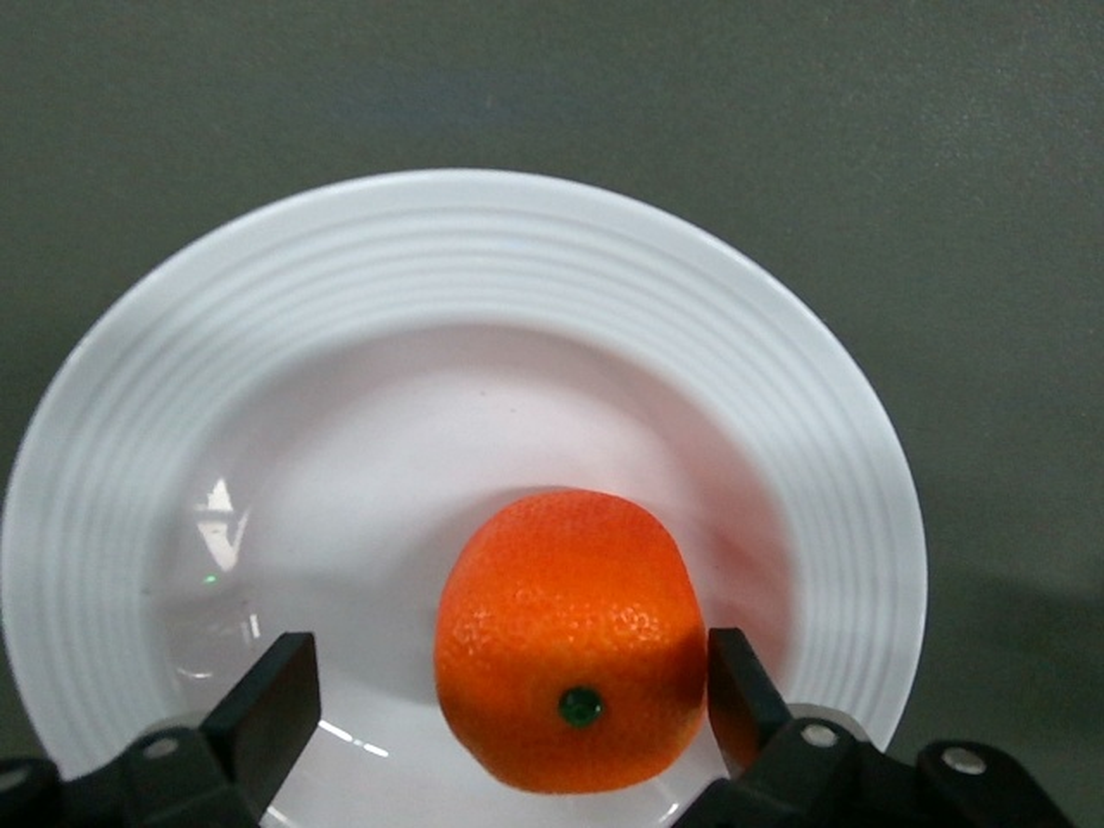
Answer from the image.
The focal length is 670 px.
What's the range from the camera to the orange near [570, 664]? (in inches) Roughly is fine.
5 in, roughly.

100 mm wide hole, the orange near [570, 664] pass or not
Yes.

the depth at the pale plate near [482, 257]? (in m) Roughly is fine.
The pale plate near [482, 257] sits about 0.15 m away.

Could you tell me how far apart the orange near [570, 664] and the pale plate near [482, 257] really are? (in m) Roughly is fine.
Somewhere around 0.09 m.

